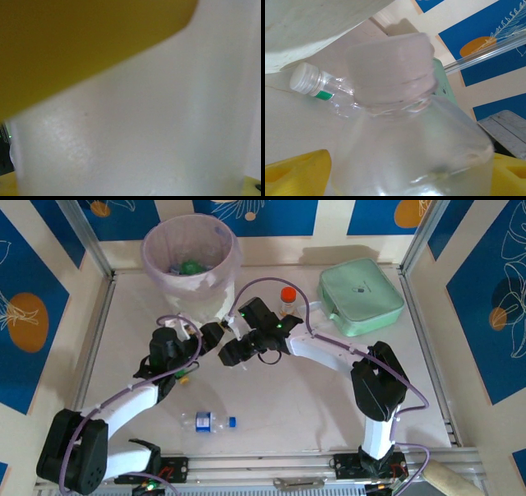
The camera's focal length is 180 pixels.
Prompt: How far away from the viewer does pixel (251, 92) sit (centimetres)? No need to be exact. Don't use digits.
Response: Nineteen centimetres

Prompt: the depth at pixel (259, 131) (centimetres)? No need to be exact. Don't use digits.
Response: Eighteen centimetres

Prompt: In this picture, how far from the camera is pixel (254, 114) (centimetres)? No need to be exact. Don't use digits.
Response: Nineteen centimetres

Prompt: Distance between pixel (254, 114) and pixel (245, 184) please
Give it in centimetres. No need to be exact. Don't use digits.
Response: Fifteen centimetres

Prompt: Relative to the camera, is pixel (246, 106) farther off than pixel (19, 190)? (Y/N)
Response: Y

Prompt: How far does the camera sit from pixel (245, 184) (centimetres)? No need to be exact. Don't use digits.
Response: Seven centimetres

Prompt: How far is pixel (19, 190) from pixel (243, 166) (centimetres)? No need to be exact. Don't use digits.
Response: Twenty centimetres

